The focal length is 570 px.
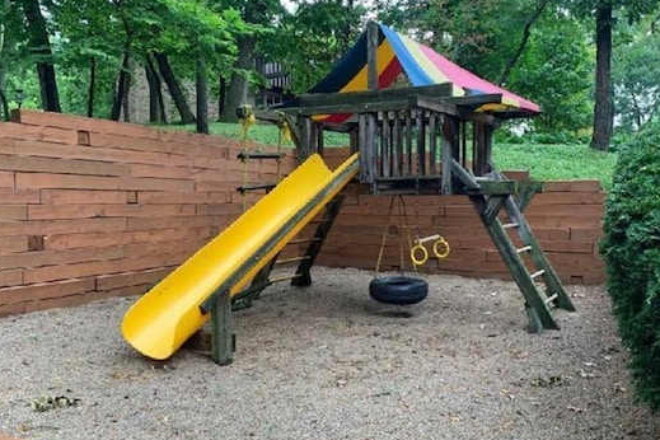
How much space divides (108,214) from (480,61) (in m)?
11.3

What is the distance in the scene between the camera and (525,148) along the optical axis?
1088cm

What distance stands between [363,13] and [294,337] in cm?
1066

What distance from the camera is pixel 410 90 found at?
4.38 m

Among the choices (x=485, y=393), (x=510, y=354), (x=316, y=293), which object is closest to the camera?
(x=485, y=393)

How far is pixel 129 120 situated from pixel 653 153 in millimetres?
13004

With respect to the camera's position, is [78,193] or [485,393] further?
[78,193]

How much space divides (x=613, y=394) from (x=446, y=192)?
6.83 ft

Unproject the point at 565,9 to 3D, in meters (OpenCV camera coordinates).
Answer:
(4.76, -4.25, 11.49)

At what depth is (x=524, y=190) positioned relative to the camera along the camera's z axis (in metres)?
5.08

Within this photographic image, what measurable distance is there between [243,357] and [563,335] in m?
2.31

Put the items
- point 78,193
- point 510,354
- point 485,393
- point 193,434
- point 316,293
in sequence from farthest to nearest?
point 316,293 → point 78,193 → point 510,354 → point 485,393 → point 193,434

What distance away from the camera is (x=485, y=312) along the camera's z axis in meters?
4.94

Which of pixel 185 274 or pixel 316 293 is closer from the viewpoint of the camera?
pixel 185 274

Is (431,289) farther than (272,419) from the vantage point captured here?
Yes

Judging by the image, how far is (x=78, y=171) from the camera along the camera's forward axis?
4.87m

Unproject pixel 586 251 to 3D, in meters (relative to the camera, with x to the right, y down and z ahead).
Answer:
(2.69, 0.33, 5.90)

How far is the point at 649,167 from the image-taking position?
2.34 metres

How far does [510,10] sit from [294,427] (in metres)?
12.3

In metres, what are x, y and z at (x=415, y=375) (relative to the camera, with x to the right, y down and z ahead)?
(0.50, 0.91, 3.30)

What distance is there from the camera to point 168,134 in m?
5.66

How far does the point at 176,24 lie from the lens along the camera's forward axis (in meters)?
6.85

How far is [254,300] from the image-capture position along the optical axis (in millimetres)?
5518
